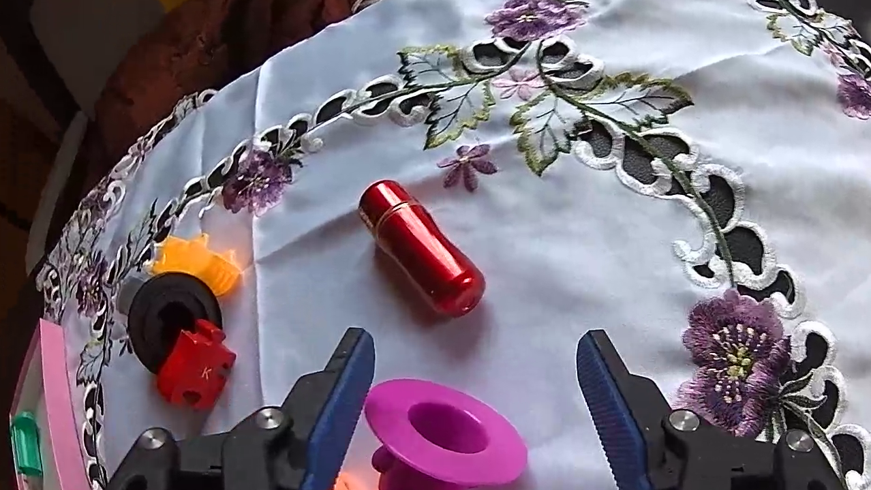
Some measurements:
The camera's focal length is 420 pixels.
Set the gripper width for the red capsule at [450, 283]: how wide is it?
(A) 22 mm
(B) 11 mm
(A) 22 mm
